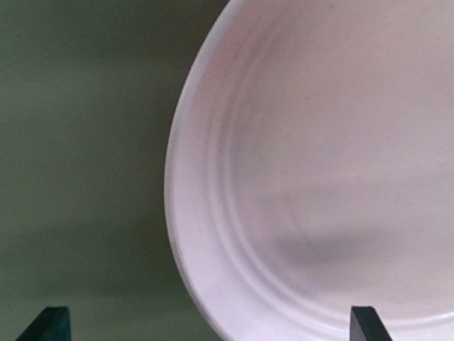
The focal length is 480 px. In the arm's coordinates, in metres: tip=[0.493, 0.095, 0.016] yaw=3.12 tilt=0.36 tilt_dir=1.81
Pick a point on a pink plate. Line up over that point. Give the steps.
Pink plate: at (399, 139)
Where the gripper would land: (211, 316)
Gap right in the picture ≈ 0.070 m
Gap up in the picture ≈ 0.054 m
Picture right, in the arm's axes = (cos(yaw), sin(yaw)) = (cos(3.12), sin(3.12)) = (-1.000, 0.022)
Picture up, in the arm's axes = (-sin(yaw), cos(yaw)) = (-0.022, -1.000)
Move = gap right × picture right + gap up × picture up = 0.070 × (-1.000, 0.022) + 0.054 × (-0.022, -1.000) = (-0.071, -0.052) m
New position = tip + move = (0.493, 0.095) + (-0.071, -0.052) = (0.422, 0.043) m
Length of the move = √((-0.071)² + (-0.052)²) = 0.088 m
Lined up before moving (within 0.02 m)? 0.088 ≥ 0.02, so no
